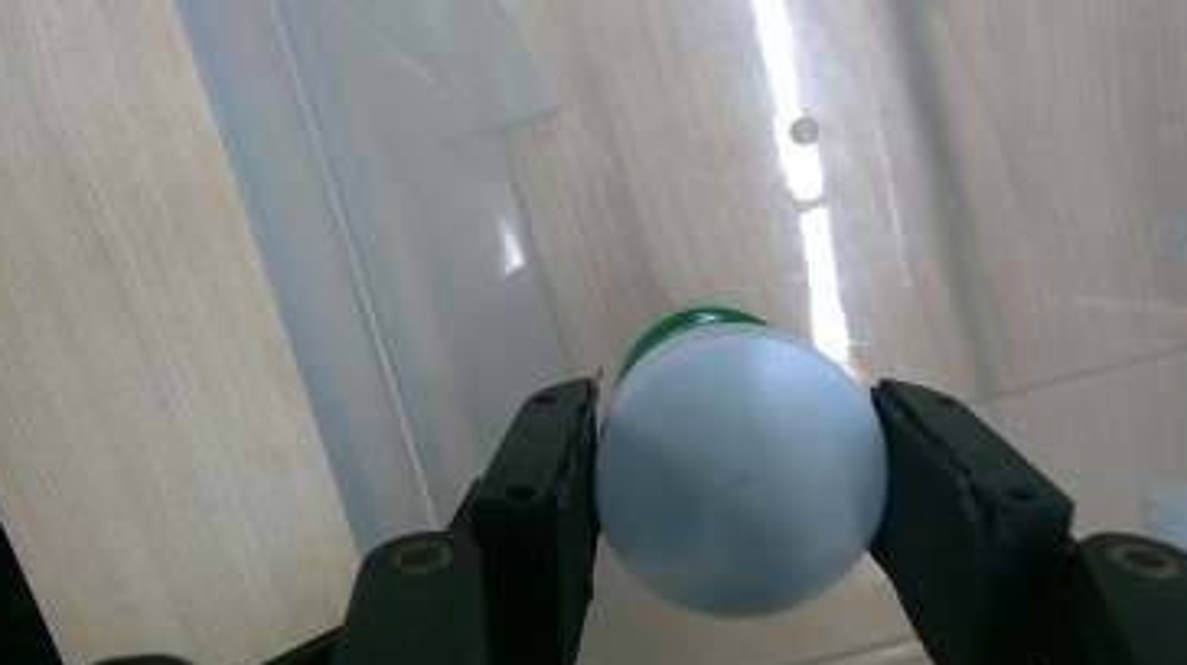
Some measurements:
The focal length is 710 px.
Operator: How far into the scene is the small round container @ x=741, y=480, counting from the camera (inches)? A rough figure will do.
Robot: approx. 3 in
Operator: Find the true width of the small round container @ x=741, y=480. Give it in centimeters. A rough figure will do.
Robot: approx. 4 cm
